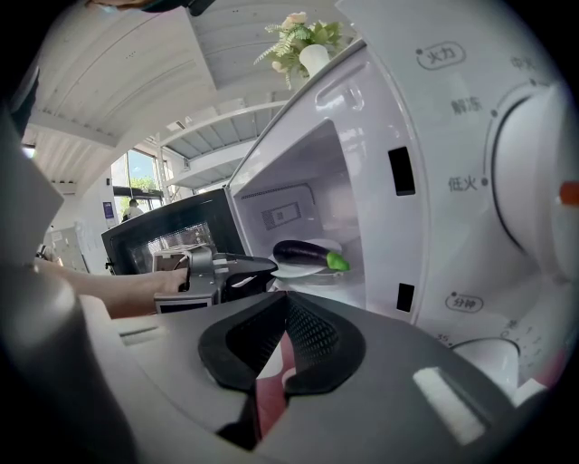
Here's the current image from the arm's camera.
Operator: How far does the plate at pixel [292, 269] lie from the point of view of this shot?
A) 11.6 cm
B) 6.2 cm
C) 21.8 cm
Robot: C
Operator: am i right that the surface at [226, 305] is further from camera than the eggplant at pixel [303, 254]
A) No
B) Yes
Robot: A
Operator: So how far is the eggplant at pixel [303, 254] from the surface at [248, 140]?
A) 310.6 cm
B) 112.5 cm
C) 67.7 cm
D) 187.0 cm
Robot: D
